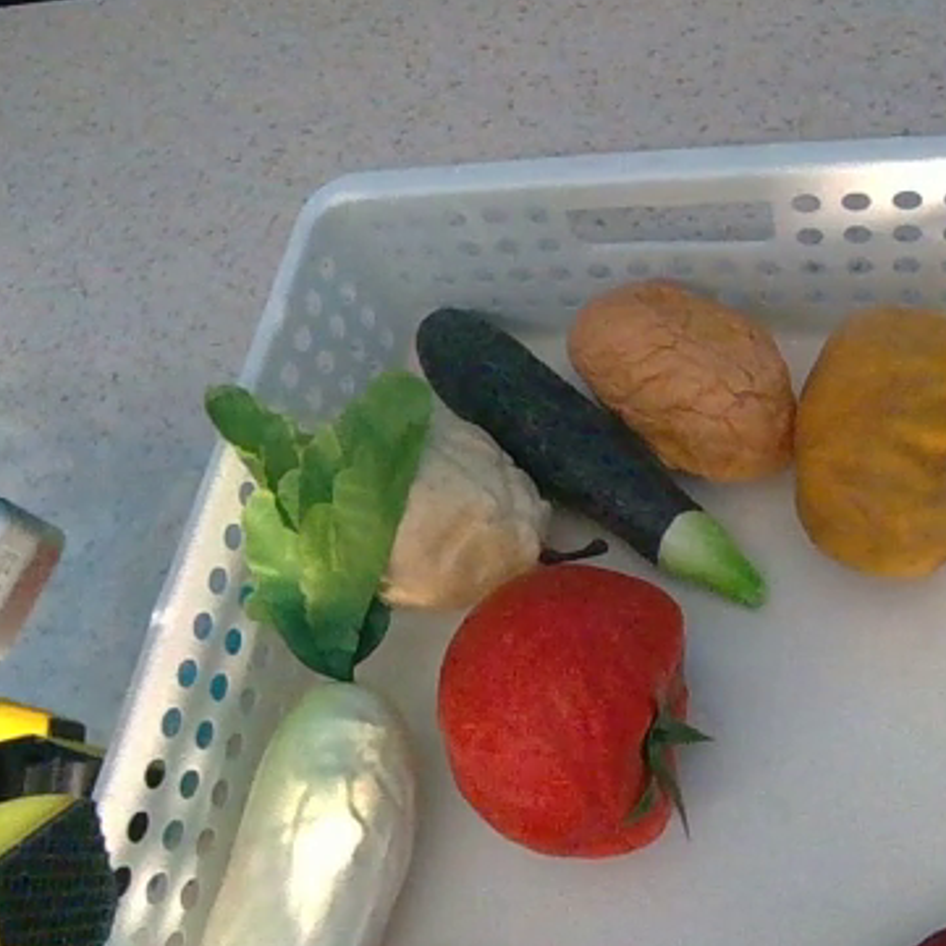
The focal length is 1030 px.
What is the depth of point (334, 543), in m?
0.302
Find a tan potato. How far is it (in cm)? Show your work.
Location: (682, 378)
Endpoints: (638, 434), (747, 321)
Apparent span = √((747 − 638)² + (434 − 321)²) = 157 px
Actual span ≈ 5.0 cm
Distance from the camera = focal length × actual span ÷ apparent span = 1030 × 5.0 ÷ 157 = 32.8 cm
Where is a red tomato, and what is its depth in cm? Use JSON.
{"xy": [556, 706], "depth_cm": 25.9}
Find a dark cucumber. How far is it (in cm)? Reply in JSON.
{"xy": [572, 449], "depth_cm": 34.2}
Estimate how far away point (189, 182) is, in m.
0.516
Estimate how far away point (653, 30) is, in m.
0.469
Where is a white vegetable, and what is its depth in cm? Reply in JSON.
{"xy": [310, 876], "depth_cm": 28.3}
